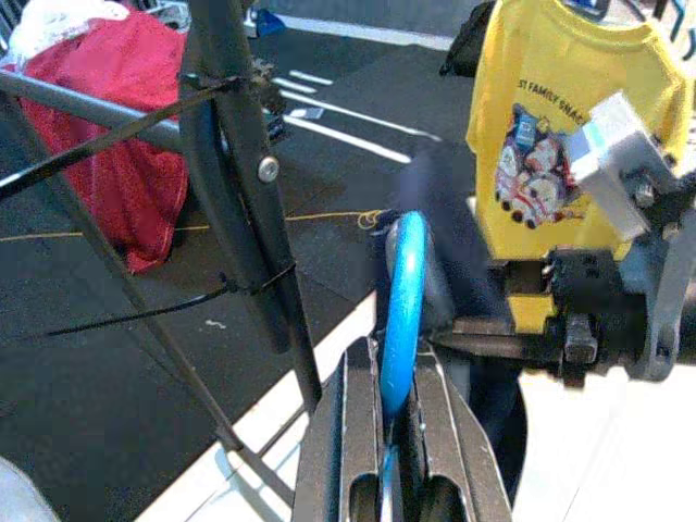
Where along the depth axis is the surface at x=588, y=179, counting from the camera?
Roughly 0.170 metres
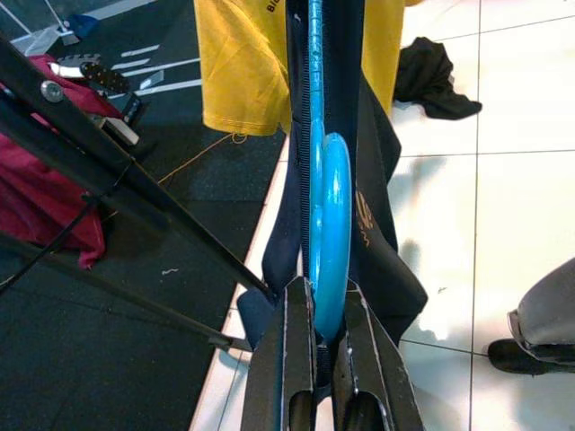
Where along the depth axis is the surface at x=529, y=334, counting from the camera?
Roughly 0.475 metres
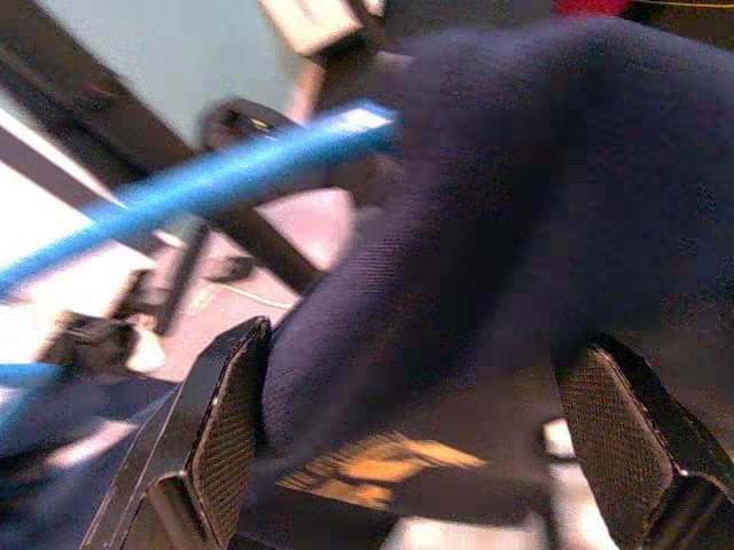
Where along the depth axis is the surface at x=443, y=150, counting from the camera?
Roughly 0.067 metres
